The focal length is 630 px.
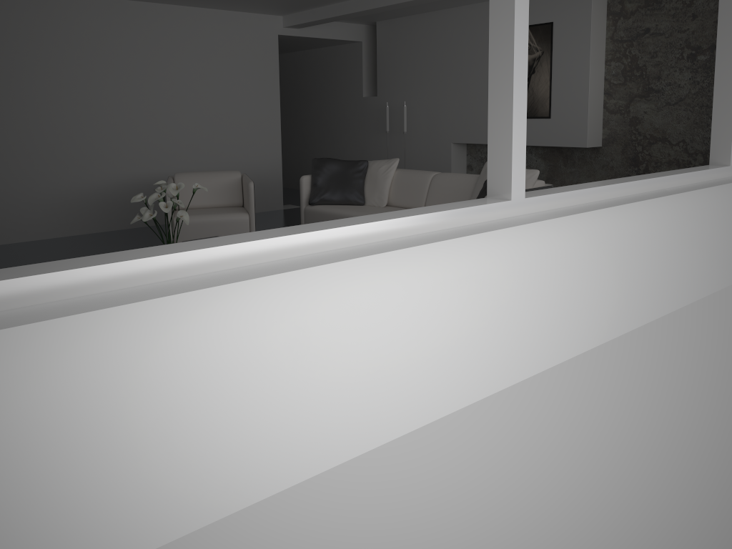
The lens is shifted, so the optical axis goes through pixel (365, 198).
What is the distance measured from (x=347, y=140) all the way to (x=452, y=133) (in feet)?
6.93

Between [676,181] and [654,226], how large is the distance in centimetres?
65

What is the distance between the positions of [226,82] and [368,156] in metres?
2.38

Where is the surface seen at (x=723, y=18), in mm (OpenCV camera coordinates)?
(1945, -981, 3429)

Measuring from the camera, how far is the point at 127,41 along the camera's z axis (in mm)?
6862

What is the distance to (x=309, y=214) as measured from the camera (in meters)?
6.01

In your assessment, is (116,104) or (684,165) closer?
(684,165)

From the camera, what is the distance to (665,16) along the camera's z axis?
235 inches

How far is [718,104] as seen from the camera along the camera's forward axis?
3488 mm

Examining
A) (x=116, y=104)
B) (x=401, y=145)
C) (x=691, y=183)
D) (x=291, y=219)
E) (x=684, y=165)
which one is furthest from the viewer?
(x=401, y=145)

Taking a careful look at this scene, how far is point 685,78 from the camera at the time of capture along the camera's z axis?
588 centimetres

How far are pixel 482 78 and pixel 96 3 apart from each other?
431cm

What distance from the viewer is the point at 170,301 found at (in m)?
1.78

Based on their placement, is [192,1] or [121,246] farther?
[192,1]

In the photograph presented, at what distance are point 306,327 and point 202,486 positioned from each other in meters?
0.56

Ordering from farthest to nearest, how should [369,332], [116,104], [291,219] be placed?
[291,219], [116,104], [369,332]

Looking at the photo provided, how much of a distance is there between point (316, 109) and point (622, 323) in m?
7.15

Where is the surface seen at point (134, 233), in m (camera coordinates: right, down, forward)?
(-2.50, 0.37, 6.78)

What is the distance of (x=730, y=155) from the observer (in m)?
3.47

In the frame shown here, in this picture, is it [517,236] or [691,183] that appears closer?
[517,236]

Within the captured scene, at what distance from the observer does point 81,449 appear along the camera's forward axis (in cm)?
166

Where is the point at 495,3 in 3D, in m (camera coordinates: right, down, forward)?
(0.45, -0.68, 2.21)

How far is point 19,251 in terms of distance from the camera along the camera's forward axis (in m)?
5.95
